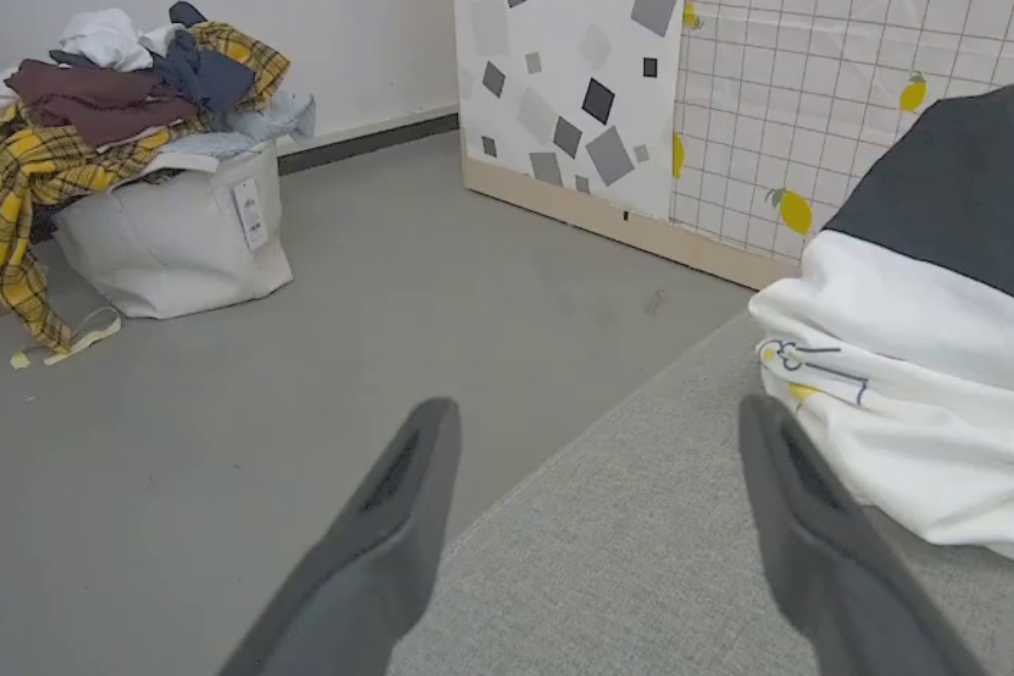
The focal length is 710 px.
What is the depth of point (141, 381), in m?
1.103
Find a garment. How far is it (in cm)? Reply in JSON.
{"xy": [967, 202], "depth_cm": 31.1}
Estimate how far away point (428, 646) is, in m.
0.264
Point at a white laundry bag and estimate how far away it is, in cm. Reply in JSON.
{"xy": [166, 241], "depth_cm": 113.1}
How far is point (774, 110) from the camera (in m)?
1.090
